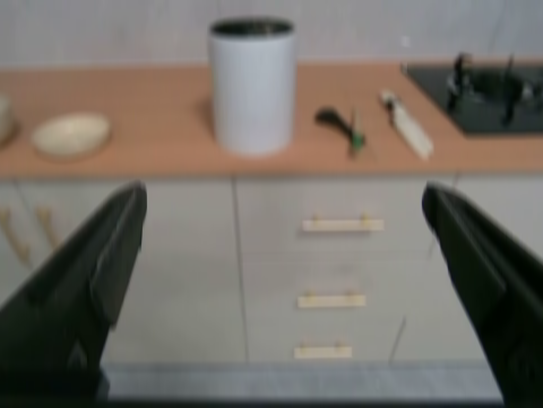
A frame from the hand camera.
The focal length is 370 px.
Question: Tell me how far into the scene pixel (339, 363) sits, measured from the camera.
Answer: ~100.8cm

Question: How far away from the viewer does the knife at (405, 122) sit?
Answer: ~69.0cm

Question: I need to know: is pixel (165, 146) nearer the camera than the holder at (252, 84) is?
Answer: nope

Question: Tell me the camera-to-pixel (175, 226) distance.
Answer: ~69.2cm

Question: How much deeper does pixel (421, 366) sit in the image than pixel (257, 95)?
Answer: ~52.8cm

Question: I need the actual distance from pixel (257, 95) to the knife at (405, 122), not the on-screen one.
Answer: ~30.2cm

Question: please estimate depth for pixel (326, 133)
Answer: ~67.3cm

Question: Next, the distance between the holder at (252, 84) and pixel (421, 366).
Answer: ~95.6cm

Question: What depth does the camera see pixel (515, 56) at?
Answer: ~106.2cm

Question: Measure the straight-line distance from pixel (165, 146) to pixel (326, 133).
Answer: ~28.5cm

